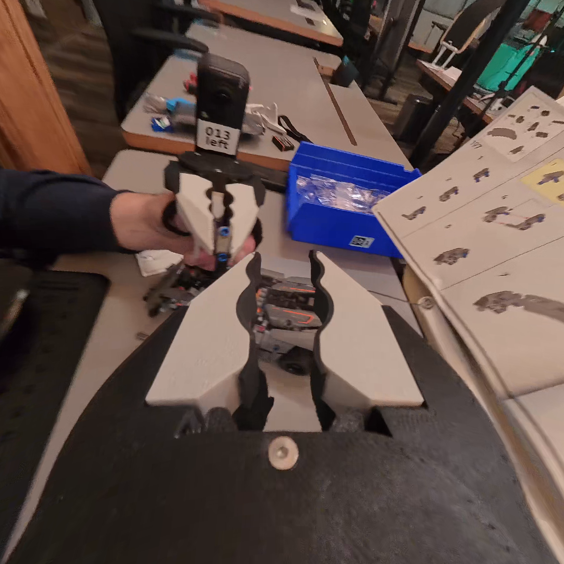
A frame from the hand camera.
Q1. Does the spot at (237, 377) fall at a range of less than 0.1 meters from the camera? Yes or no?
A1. Yes

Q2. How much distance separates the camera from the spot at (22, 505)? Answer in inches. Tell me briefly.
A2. The spot at (22, 505) lies at roughly 9 inches from the camera.

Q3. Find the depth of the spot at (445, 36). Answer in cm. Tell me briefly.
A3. Looking through the camera, the spot at (445, 36) is about 222 centimeters away.

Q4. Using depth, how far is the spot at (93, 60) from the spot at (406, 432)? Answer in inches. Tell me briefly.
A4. The estimated distance from the spot at (406, 432) to the spot at (93, 60) is 145 inches.

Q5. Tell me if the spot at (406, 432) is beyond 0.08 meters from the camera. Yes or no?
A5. No

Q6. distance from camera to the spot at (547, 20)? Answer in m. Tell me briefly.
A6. The spot at (547, 20) is at a depth of 4.81 meters.

